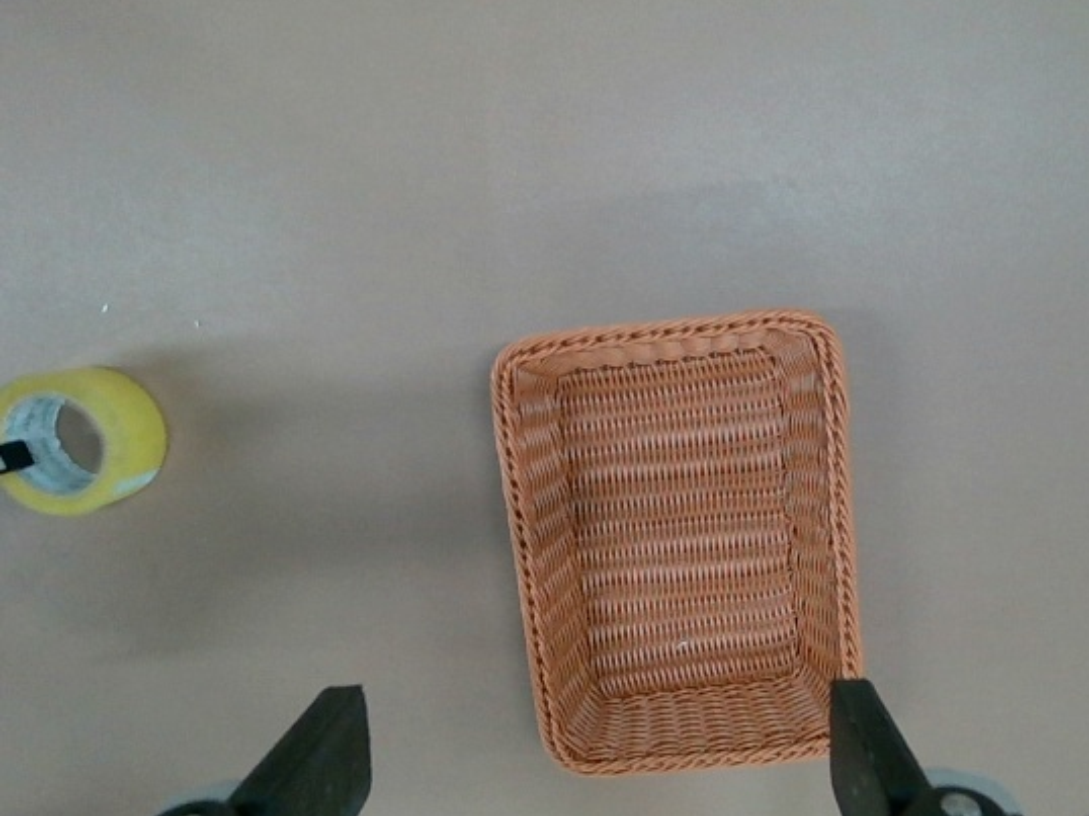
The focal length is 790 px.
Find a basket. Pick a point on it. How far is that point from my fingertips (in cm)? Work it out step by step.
Where the fingertips would meet: at (601, 695), depth ≈ 16.4 cm
Basket: at (679, 531), depth ≈ 61.9 cm
Forward = object depth − fingertip depth = 61.9 − 16.4 = 45.5 cm
Right of the fingertips ≈ 3.2 cm
Down from the fingertips ≈ 3.6 cm
Distance = √(forward² + right² + down²) = √(45.5² + 3.2² + 3.6²) = 45.8 cm
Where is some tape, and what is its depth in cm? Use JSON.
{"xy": [79, 440], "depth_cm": 62.6}
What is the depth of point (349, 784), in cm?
13.9
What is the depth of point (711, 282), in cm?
58.4
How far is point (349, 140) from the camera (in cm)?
57.6
